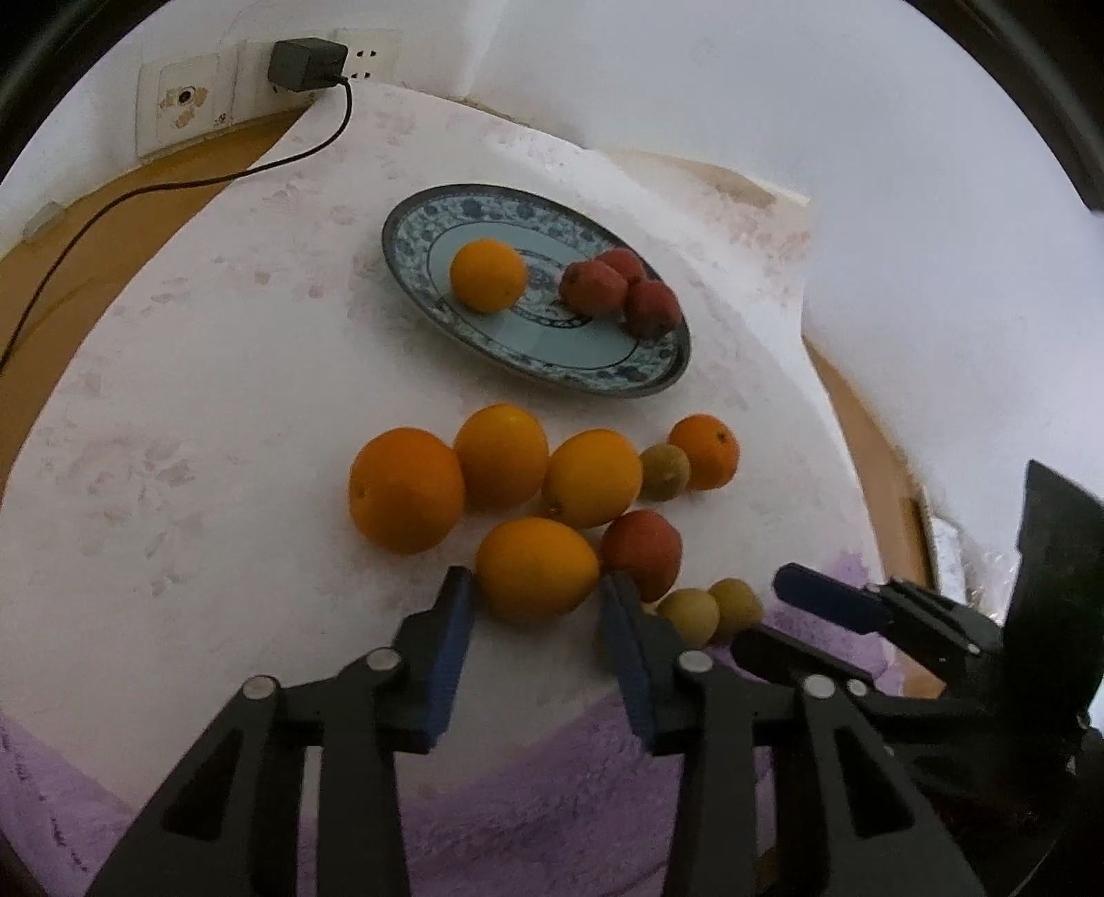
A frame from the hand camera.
The orange at (404,477) measures 3.2 cm across.
The camera sees the purple towel at a depth of 9.5 cm.
The orange at (404,477) has a depth from the camera of 10.6 cm.
